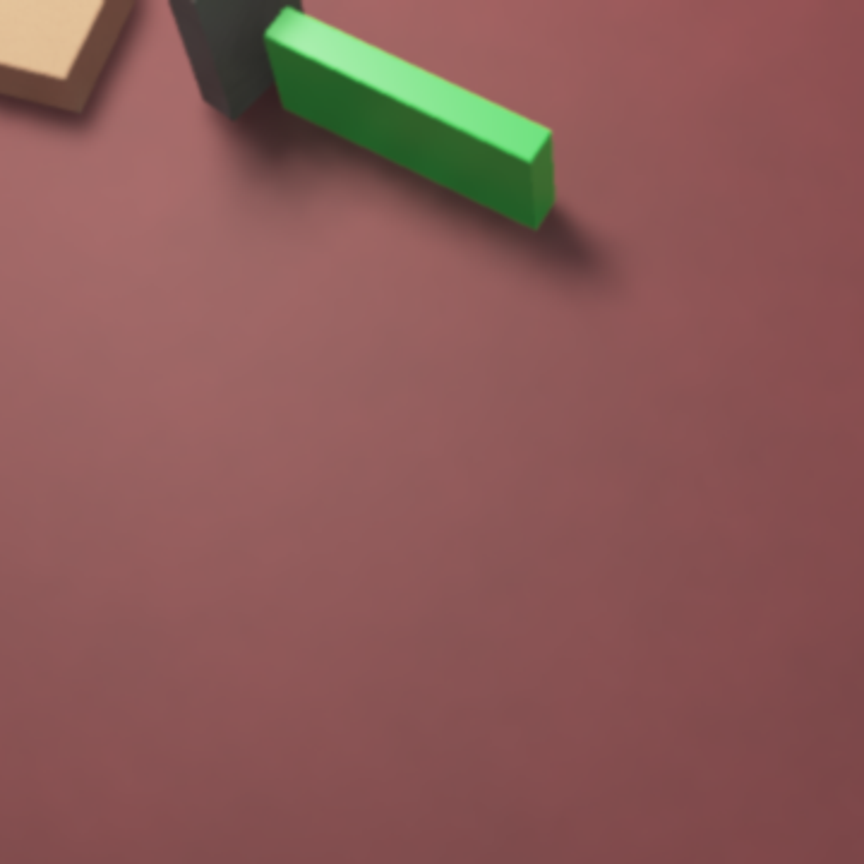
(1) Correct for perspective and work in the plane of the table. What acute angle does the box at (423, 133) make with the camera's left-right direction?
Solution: 32 degrees
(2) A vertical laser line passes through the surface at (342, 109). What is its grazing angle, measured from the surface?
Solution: 0 degrees
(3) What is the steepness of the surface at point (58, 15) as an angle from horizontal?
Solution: 0 degrees
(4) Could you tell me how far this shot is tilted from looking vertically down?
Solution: 25 degrees
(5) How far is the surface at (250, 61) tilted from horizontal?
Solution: 90 degrees
